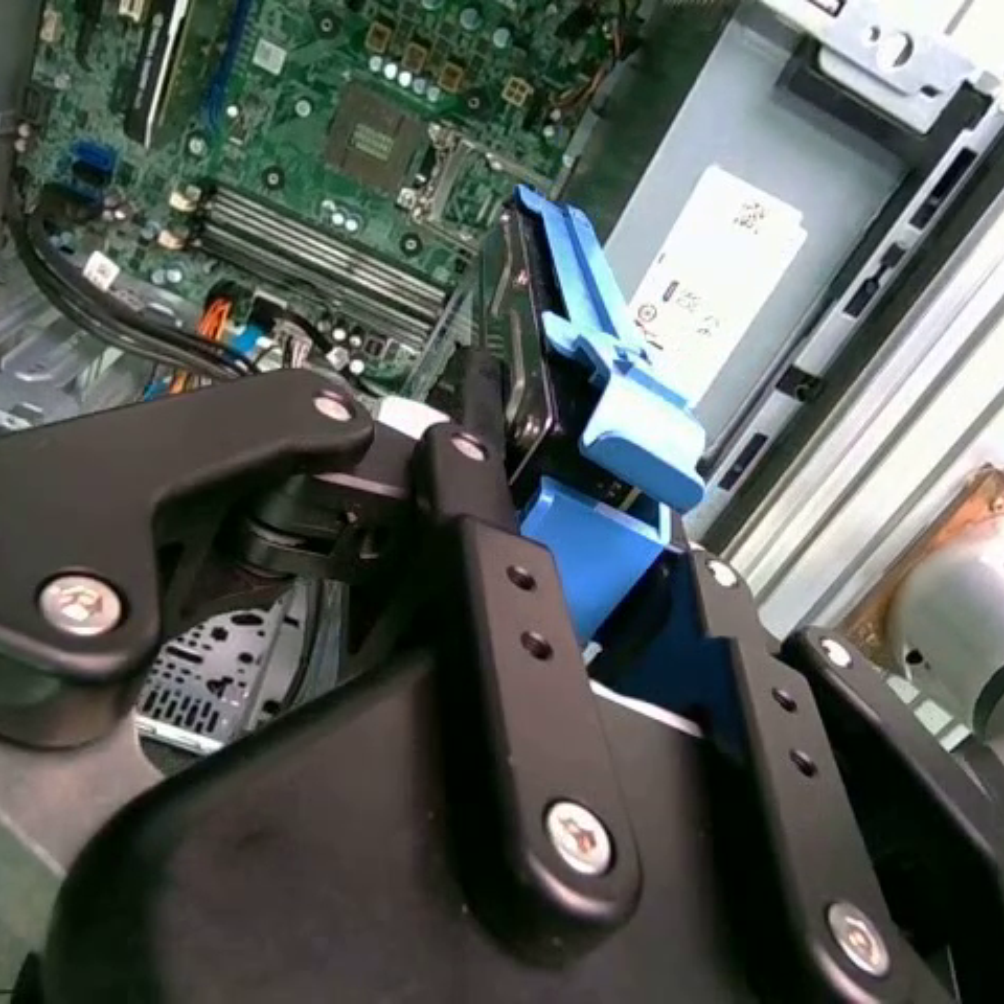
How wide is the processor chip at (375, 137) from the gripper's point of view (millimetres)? 41
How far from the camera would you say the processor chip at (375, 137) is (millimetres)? 397
